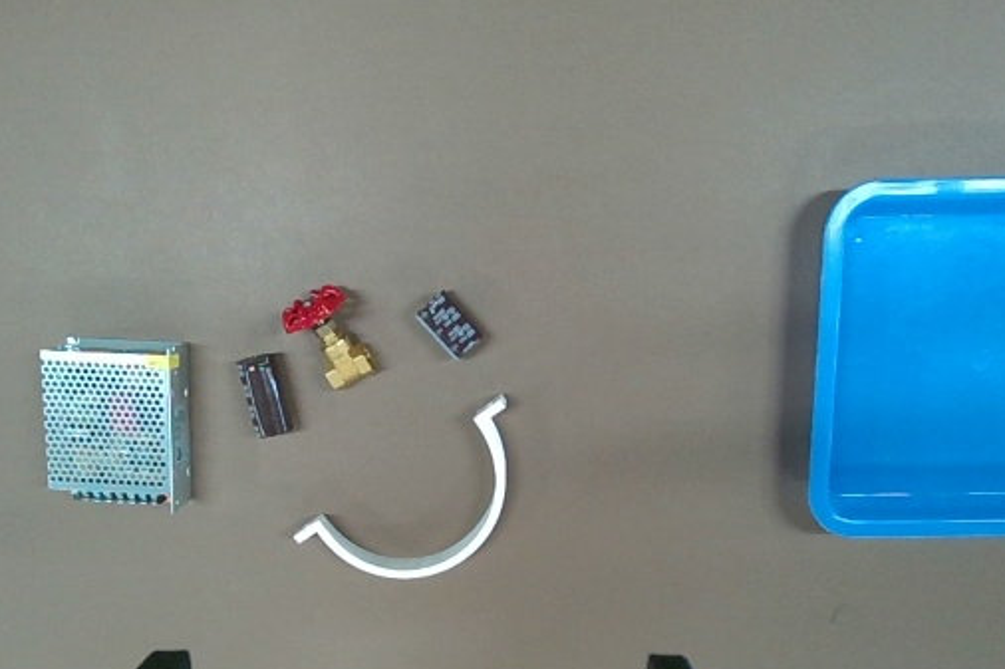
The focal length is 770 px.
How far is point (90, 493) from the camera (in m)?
0.606
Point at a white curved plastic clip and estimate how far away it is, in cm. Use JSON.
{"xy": [388, 566], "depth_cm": 62.0}
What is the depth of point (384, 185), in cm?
57.9
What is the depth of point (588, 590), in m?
0.633
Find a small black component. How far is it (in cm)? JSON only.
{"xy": [449, 326], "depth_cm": 57.5}
